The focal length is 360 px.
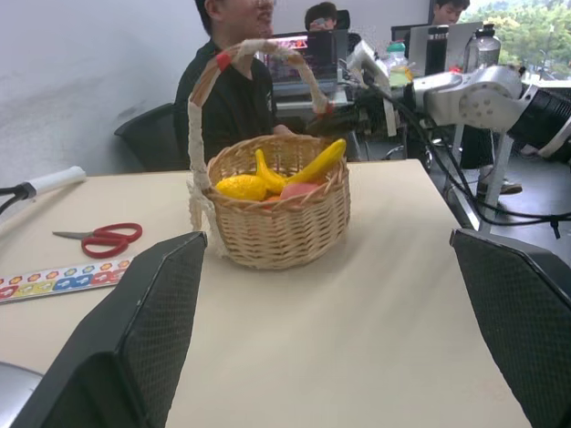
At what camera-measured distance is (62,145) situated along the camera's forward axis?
806 mm

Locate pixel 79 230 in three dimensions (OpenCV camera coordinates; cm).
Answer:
(-35.6, 2.9, 61.9)

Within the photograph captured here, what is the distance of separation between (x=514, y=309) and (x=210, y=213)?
1.212 ft

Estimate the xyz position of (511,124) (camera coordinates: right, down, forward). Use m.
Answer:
(0.249, -0.100, 0.391)

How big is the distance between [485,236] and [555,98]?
15.39 inches

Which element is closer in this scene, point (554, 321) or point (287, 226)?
point (554, 321)

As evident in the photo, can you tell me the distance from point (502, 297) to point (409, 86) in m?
0.41

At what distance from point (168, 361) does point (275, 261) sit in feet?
1.21

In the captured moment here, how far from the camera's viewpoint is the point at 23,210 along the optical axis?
72.7 cm

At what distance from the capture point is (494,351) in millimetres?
82

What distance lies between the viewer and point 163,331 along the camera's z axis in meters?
0.07

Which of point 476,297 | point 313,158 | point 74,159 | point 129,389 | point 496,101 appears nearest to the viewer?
point 129,389

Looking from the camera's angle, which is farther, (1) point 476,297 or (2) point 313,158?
(2) point 313,158

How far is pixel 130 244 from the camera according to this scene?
0.56 meters

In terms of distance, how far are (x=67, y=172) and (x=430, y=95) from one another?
2.428 feet

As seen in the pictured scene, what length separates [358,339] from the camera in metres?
0.36

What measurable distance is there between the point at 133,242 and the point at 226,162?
199mm

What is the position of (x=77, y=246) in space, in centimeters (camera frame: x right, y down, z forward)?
(-33.4, 5.2, 57.2)

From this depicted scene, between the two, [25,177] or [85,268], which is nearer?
[85,268]

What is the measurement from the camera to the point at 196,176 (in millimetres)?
403

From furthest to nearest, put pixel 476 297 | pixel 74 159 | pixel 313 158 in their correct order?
pixel 74 159 → pixel 313 158 → pixel 476 297

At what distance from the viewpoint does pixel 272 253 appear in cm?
43.1

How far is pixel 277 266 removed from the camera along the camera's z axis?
44.5 centimetres
